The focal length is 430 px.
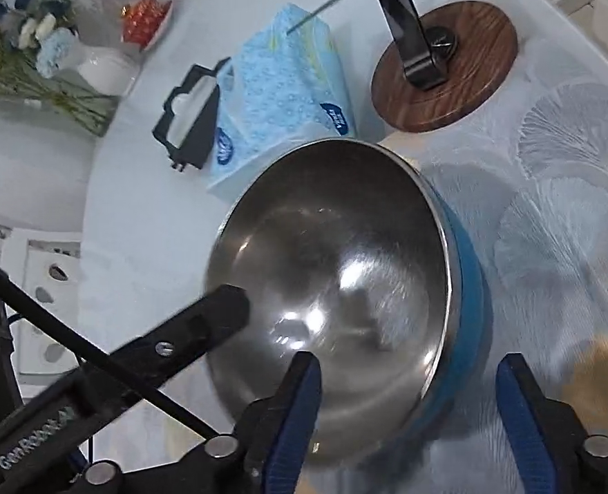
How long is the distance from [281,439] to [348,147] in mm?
107

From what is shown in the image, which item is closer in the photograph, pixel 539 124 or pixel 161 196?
pixel 539 124

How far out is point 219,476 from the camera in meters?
0.073

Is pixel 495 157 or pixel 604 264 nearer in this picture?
pixel 604 264

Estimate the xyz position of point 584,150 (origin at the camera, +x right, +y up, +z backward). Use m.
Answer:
(0.109, 0.040, -0.139)

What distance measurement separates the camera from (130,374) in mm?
123

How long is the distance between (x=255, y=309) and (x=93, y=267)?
1.900ft

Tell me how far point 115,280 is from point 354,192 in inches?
18.94

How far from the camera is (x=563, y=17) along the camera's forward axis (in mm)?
166

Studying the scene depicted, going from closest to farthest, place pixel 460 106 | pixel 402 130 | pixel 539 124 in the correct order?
pixel 539 124 → pixel 460 106 → pixel 402 130

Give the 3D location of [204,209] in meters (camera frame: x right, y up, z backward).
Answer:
(-0.092, 0.034, -0.382)

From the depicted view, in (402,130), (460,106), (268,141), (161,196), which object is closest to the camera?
(460,106)

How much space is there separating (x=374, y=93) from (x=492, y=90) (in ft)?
0.253

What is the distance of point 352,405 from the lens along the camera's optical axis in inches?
6.15

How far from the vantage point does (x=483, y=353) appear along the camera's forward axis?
0.155 meters

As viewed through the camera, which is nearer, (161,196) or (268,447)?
(268,447)

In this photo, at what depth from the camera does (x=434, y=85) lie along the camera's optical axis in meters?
0.203

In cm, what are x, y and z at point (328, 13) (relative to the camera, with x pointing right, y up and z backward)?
(1.2, 19.5, -32.0)

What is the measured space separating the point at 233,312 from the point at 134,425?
0.323 m

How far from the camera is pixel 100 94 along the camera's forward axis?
2.615 ft

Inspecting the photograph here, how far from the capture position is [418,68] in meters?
0.196

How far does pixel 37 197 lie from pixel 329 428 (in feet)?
3.138

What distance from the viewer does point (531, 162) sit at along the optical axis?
156 mm
